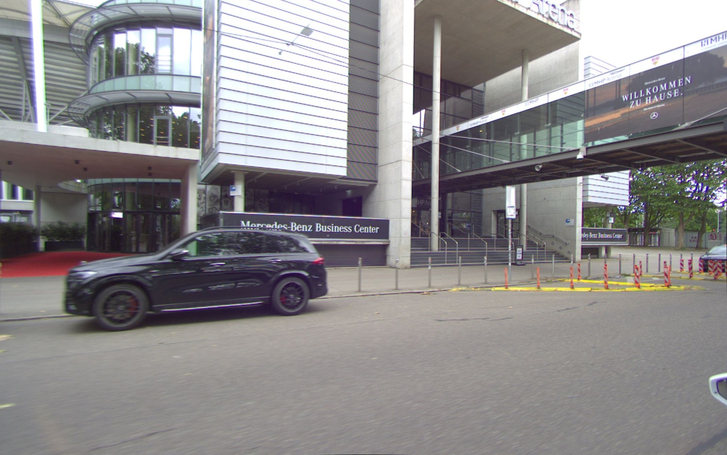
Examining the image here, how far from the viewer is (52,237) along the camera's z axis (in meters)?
24.2

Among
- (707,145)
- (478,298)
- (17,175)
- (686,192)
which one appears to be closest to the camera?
(478,298)

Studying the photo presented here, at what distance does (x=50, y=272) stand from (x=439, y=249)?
1726 cm

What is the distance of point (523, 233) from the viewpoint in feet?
83.1

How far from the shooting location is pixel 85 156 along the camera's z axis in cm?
1451

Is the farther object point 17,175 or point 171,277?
point 17,175

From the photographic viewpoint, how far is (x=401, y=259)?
18198 mm

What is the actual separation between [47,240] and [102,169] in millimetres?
10596

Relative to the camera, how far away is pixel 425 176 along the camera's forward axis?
24283 millimetres

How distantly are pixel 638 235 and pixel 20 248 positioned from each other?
8847 cm

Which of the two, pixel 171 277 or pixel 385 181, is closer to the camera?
pixel 171 277

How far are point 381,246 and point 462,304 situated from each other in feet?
34.6

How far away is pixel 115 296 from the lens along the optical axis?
20.9 feet

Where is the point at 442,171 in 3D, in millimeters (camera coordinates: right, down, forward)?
(4607, -3397, 22686)

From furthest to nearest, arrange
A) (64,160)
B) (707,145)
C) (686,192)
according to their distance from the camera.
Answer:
(686,192) → (64,160) → (707,145)

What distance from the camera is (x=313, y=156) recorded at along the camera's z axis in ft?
55.5

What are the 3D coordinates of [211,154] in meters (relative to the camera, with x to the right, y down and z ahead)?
(-6.56, -3.09, 15.74)

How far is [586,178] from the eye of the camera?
91.3 ft

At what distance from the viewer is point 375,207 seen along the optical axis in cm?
1993

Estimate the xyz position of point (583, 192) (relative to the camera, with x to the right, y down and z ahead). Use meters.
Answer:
(16.21, -2.68, 27.85)

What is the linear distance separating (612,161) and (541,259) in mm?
8320

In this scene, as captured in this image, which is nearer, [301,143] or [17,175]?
[301,143]

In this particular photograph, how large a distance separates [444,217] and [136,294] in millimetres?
25613
